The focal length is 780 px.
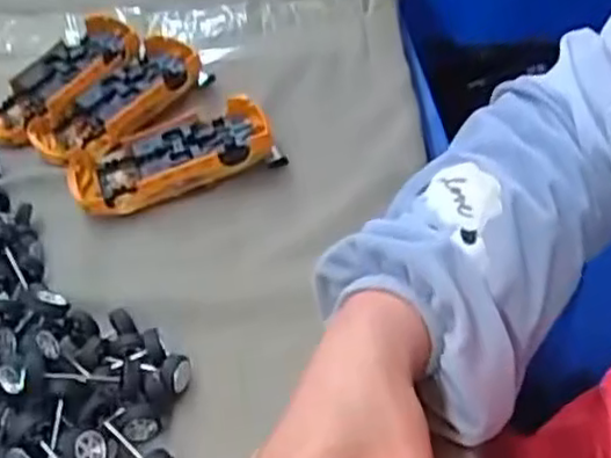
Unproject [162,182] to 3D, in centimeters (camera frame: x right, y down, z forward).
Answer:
(-9.0, -2.9, 49.3)

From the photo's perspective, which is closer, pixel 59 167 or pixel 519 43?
pixel 59 167

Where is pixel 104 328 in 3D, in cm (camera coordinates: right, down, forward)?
(-10.9, 5.4, 43.4)

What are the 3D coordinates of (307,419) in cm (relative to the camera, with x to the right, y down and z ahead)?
(0.1, 7.4, 31.0)

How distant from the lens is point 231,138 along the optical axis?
0.51m

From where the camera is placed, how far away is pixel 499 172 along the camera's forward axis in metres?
0.38

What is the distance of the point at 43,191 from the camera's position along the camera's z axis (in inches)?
20.45

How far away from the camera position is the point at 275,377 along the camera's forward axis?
1.383ft

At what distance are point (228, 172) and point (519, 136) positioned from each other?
193mm

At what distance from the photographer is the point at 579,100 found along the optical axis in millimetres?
393

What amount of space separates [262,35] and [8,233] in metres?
0.29

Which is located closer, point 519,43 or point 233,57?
point 233,57

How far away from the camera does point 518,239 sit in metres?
0.37

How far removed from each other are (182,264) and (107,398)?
10.6cm

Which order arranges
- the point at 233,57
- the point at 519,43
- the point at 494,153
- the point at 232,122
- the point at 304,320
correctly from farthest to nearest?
1. the point at 519,43
2. the point at 233,57
3. the point at 232,122
4. the point at 304,320
5. the point at 494,153

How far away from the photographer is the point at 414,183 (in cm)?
40.8

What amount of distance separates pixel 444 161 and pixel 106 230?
0.727ft

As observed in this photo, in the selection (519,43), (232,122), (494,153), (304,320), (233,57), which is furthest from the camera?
(519,43)

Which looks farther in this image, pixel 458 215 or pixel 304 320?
pixel 304 320

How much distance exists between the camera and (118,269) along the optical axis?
474 millimetres

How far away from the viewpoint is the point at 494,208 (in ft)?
1.22

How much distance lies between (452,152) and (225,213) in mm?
158

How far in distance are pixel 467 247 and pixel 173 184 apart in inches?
8.31
